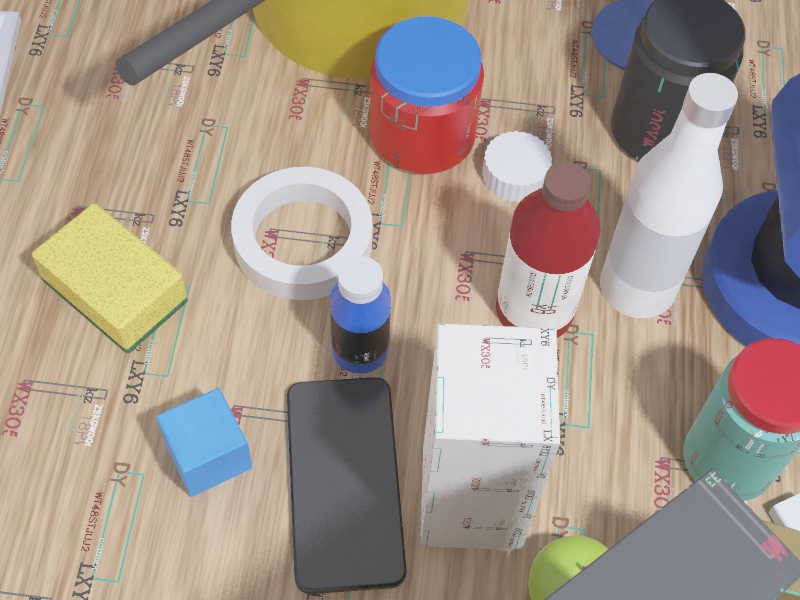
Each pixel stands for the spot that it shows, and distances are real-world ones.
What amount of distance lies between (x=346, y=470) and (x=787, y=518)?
1.003 feet

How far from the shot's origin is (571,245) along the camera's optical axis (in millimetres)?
814

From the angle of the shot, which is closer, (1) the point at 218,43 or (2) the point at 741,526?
(2) the point at 741,526

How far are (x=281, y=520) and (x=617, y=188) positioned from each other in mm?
386

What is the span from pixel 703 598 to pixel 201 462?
1.302ft

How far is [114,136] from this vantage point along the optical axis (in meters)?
1.004

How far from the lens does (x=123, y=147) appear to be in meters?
0.999

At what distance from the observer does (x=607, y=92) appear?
1044mm

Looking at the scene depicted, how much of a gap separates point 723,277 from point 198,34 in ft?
1.407

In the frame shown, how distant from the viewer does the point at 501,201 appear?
98.3 cm

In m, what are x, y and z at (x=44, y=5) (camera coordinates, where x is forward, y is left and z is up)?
(1.074, 0.313, 0.259)

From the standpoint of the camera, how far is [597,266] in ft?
3.134

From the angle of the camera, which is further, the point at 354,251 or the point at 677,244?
the point at 354,251

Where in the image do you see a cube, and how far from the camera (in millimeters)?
[205,441], 820 millimeters

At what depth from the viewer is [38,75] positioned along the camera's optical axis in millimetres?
1034

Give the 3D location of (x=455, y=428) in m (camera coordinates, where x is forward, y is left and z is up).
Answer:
(0.680, -0.031, -0.072)

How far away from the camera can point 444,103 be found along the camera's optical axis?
919mm

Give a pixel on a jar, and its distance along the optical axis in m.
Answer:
[671,65], 0.904 m

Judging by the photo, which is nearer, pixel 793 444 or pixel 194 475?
pixel 793 444
